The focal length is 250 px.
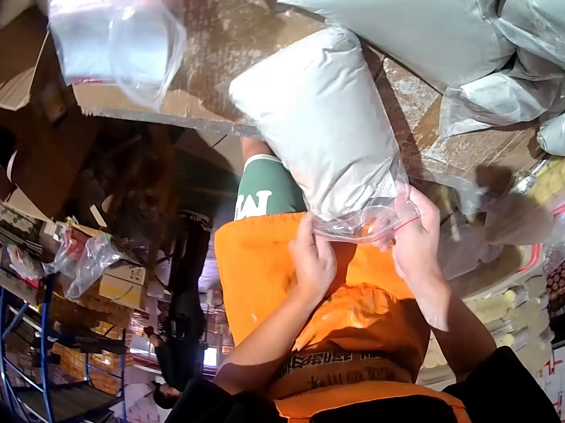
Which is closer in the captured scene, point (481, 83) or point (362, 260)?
point (481, 83)

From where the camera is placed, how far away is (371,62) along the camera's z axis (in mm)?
241

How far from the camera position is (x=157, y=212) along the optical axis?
1.481 metres

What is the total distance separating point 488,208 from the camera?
52.0 centimetres

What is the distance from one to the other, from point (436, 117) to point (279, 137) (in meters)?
0.239

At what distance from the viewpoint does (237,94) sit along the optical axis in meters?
0.258

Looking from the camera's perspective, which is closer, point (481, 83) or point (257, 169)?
point (481, 83)

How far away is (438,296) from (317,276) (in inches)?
6.82

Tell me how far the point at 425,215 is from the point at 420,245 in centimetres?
3.9

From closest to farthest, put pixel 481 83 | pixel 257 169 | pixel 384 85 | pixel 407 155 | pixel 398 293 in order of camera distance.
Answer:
pixel 481 83 → pixel 384 85 → pixel 407 155 → pixel 398 293 → pixel 257 169

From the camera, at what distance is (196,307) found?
1.617 metres

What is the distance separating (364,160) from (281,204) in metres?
0.244

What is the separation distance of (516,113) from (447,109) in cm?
11.1

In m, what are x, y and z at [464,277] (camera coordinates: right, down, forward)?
(0.716, 0.286, 0.766)

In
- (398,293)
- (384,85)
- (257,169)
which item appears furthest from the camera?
(257,169)

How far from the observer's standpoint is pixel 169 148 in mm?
1249

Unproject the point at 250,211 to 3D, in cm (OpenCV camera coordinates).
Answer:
(-6.3, 0.0, 48.2)

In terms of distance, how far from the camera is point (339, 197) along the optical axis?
0.302 metres

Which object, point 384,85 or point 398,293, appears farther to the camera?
point 398,293

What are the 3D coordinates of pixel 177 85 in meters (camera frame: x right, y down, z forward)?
(-0.146, -0.162, 0.275)

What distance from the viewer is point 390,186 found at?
290 millimetres

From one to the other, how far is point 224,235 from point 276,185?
0.143m

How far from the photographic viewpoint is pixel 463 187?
1.392 feet
